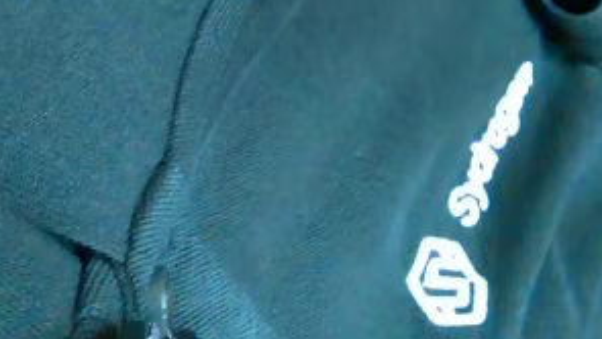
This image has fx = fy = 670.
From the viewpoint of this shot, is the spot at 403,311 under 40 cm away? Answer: Yes
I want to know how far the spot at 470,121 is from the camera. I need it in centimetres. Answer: 21 cm
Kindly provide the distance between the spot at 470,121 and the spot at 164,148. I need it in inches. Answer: 4 in
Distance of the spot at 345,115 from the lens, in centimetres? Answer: 17 cm
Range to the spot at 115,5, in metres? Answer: 0.12 m
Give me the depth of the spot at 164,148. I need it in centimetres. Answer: 12 cm
